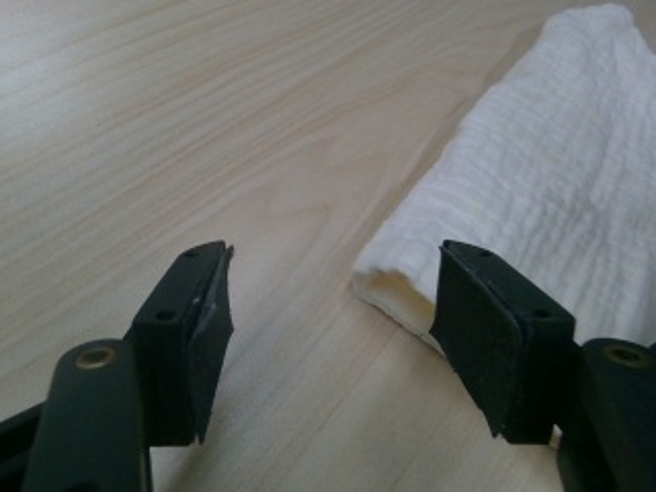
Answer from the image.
Work out how far the point at (474, 62) is from the camera's viewpoint. I'd say 25.5 cm.
Of the two, the point at (11, 308) and the point at (495, 93), which one is farther back? The point at (495, 93) is the more distant one.
What's the camera's distance to the point at (292, 70)? Depth: 21.2 cm.
Determine the distance from the point at (277, 427) to the point at (279, 312). My estimate is 3.5 cm.
Which of the two, the point at (185, 263) or the point at (277, 427), is further from the camera? The point at (277, 427), by depth.
How far does the point at (185, 263) sit from the point at (11, 308)? 7.4 cm or so.
